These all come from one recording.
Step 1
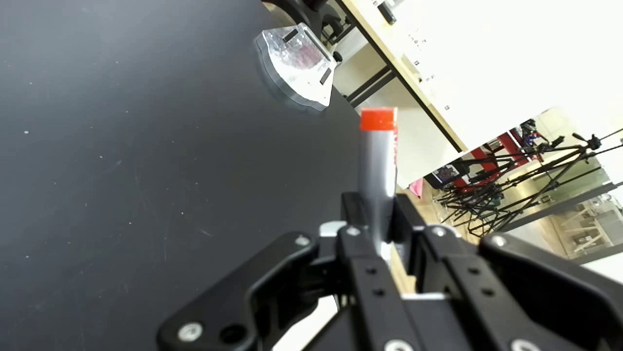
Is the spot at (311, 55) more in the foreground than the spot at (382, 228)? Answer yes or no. no
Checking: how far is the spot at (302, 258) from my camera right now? About 11.2 cm.
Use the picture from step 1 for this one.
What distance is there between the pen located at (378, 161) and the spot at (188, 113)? That's roughly 36.2 cm.
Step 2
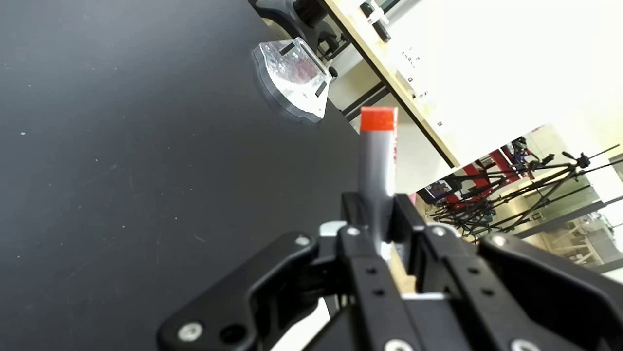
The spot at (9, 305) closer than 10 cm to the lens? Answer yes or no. no
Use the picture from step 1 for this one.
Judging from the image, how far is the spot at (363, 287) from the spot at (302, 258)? Roughly 2.7 cm.
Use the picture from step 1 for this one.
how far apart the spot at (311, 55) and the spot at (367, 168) Straight line: 67.9 cm.
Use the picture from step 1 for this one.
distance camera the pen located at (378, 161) 15.4 cm, roughly.
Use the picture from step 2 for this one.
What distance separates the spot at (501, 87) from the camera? Approximately 214.7 cm.
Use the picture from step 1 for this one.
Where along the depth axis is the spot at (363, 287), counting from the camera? 9.0 cm or so.
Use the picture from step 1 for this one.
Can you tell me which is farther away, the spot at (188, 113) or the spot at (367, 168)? The more distant is the spot at (188, 113).
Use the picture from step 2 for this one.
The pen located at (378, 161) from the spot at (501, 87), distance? Around 233.6 cm.
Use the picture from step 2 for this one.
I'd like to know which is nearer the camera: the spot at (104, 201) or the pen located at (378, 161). Going with the pen located at (378, 161).
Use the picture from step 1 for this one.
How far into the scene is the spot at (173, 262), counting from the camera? The depth is 34.4 cm.
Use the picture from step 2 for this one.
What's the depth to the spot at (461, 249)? 11.6 cm.
